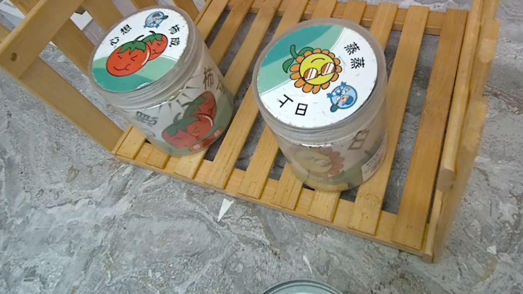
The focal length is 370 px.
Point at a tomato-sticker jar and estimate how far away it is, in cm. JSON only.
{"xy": [156, 73], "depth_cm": 25.7}
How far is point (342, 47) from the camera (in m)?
0.24
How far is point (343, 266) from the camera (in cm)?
27.3
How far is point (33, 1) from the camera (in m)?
0.26
